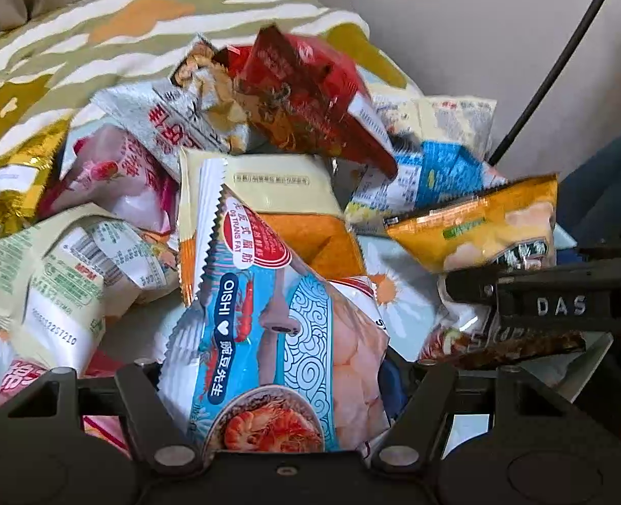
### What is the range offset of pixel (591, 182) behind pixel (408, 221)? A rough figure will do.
Just about 173 mm.

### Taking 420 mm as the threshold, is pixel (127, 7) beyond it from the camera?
yep

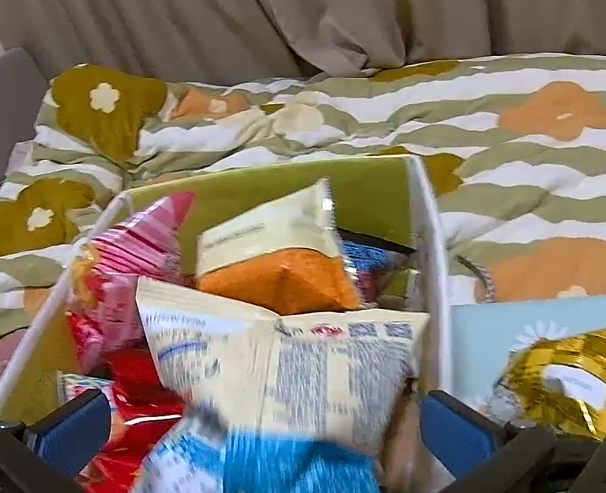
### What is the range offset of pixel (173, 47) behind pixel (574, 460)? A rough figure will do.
Just about 1309 mm.

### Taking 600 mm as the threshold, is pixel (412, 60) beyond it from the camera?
yep

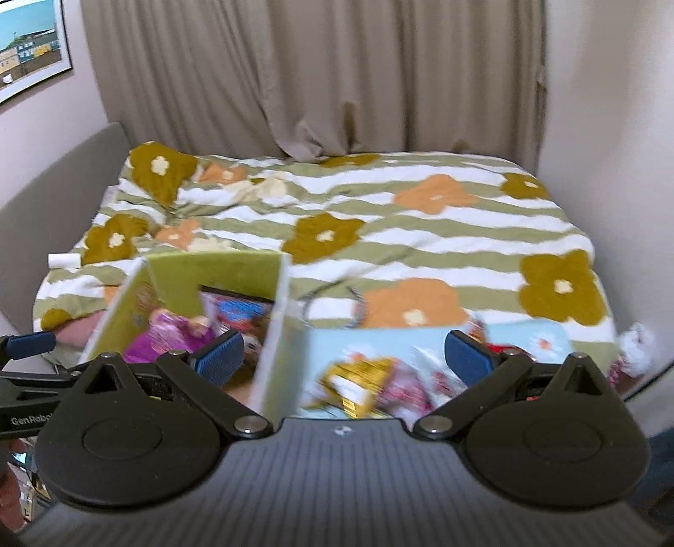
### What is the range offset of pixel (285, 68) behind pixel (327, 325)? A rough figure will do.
Just about 390 mm.

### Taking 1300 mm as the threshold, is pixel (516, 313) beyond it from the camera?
nope

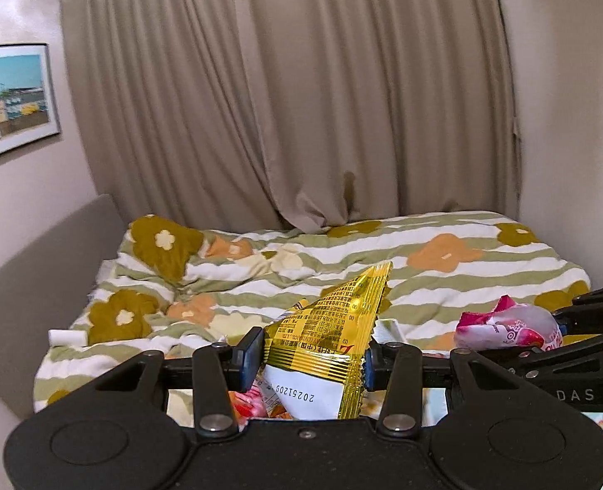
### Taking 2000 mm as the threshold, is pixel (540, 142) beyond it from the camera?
nope

